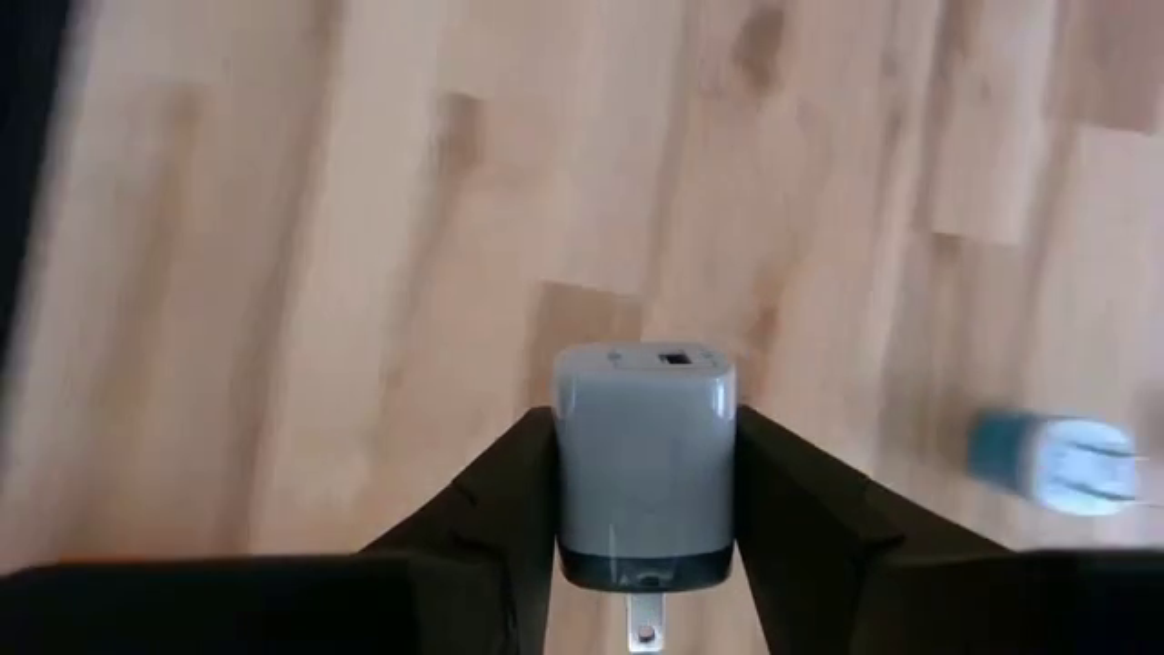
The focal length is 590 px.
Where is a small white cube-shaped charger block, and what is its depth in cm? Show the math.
Position in the image: (644, 393)
Endpoints: (644, 344), (644, 592)
Span in pixels = 592 − 344 = 248 px
Physical span ≈ 4.0 cm
Distance = focal length × physical span ÷ span in pixels = 590 × 4.0 ÷ 248 = 9.5 cm
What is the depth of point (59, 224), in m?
0.215
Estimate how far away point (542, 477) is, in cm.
8.1
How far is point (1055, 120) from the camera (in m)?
0.219
